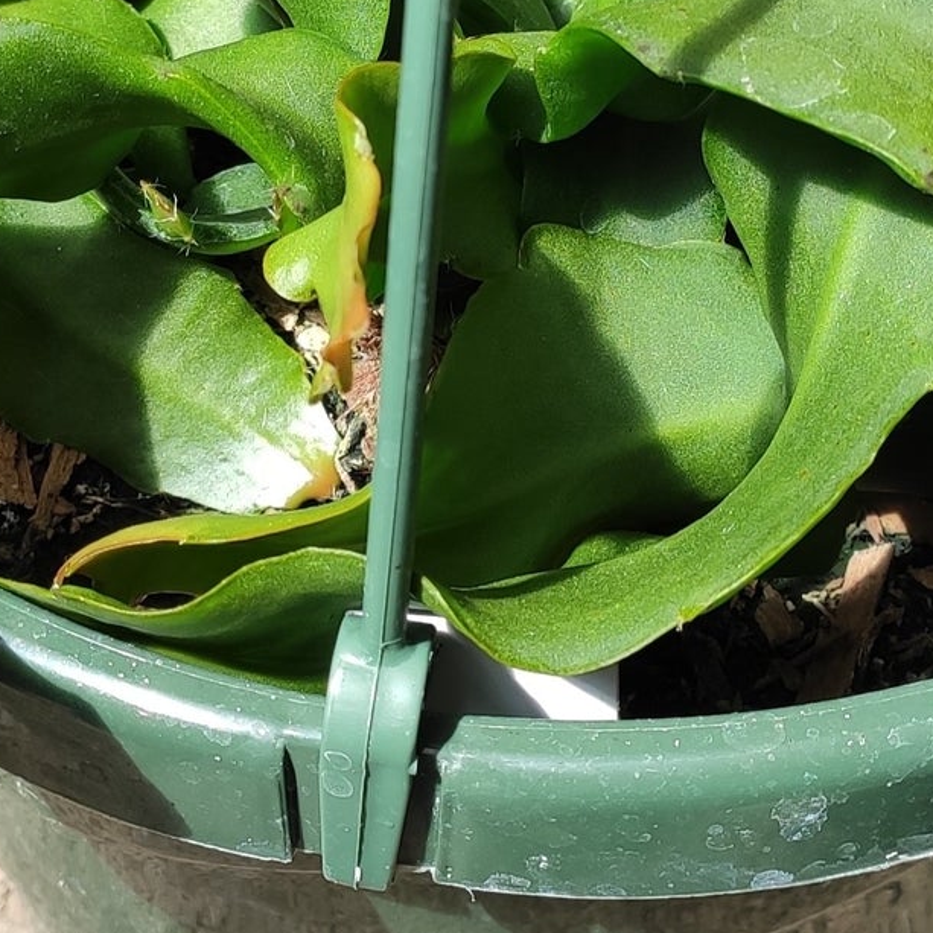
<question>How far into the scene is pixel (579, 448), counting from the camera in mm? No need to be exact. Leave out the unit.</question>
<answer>365</answer>
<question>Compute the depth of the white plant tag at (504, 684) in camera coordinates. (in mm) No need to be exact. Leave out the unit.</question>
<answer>363</answer>
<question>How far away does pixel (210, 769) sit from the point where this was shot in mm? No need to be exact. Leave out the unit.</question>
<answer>346</answer>
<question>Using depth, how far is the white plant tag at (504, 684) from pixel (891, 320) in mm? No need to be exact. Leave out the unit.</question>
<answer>51</answer>
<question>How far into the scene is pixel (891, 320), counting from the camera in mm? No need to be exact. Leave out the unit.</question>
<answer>356</answer>
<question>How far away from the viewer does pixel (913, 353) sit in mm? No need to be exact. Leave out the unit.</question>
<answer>352</answer>
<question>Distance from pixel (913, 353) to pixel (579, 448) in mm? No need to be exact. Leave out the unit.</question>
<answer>34</answer>
